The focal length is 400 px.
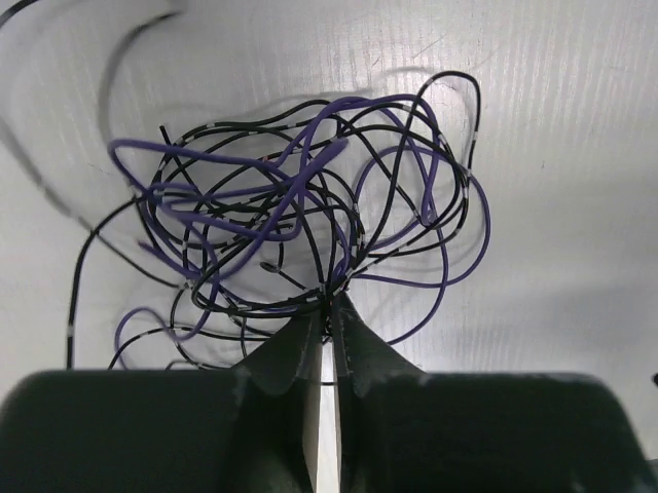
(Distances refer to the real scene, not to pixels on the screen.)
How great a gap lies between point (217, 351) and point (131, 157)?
85 millimetres

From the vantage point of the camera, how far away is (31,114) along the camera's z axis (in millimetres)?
130

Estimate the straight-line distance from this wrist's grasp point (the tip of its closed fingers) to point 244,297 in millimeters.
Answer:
31

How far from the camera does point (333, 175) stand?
141 mm

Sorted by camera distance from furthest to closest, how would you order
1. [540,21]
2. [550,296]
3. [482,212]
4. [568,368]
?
[568,368] → [550,296] → [482,212] → [540,21]

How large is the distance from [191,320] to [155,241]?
0.04m

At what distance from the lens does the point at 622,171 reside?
6.21 inches

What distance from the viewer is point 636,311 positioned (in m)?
0.19

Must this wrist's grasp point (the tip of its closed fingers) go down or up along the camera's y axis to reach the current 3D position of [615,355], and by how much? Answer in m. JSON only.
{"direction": "down", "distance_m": 0.033}

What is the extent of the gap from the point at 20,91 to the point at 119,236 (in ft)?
0.18

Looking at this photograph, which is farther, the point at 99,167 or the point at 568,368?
the point at 568,368

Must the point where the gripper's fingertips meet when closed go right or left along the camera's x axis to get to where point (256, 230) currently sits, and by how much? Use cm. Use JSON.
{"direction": "left", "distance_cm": 2.1}

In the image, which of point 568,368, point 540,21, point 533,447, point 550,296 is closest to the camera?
point 533,447

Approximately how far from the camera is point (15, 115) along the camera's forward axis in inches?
5.09

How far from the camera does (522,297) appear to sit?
0.586 ft

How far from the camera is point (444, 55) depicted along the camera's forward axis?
13.3 centimetres

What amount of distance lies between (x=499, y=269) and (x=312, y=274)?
0.08 meters

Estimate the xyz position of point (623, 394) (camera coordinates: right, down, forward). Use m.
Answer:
(0.167, 0.075, 0.214)

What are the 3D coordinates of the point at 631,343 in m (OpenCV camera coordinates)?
(0.159, 0.044, 0.199)

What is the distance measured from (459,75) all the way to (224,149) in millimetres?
84

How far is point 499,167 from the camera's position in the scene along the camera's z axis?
15.2 centimetres

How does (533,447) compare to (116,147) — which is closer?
(533,447)

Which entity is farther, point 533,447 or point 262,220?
point 262,220

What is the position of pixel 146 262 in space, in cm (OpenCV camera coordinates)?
(-6.6, 0.2, 15.4)

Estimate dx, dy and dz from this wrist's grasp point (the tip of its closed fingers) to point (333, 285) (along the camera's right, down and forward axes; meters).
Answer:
(0.007, -0.006, 0.002)

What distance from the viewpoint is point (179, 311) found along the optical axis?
163mm

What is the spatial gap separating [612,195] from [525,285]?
0.05 m
